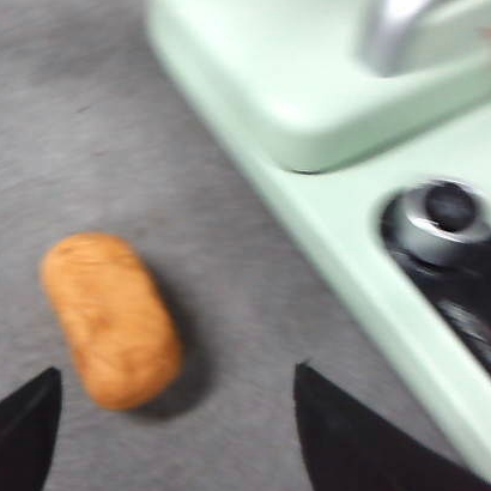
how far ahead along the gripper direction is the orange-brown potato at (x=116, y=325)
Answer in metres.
0.103
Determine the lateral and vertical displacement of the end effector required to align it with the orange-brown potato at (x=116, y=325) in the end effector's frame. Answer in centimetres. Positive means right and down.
[-2.6, 4.1]
